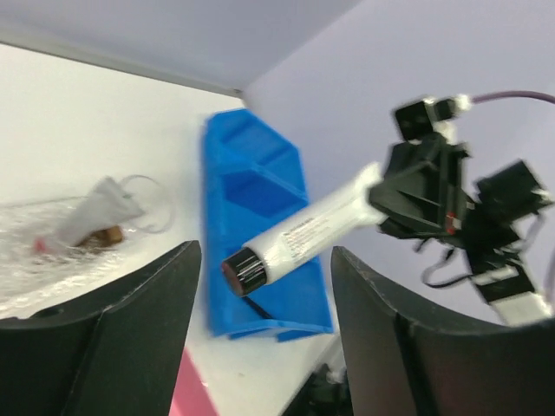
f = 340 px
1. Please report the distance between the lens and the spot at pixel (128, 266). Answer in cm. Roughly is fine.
Looks like 49 cm.
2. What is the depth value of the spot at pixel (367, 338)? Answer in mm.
The spot at pixel (367, 338) sits about 89 mm away.
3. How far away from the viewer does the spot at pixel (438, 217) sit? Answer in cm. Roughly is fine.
About 31 cm from the camera.
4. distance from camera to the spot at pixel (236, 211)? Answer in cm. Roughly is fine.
Close to 75 cm.
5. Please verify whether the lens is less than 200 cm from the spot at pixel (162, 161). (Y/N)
Y
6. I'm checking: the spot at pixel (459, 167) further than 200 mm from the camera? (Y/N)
Y
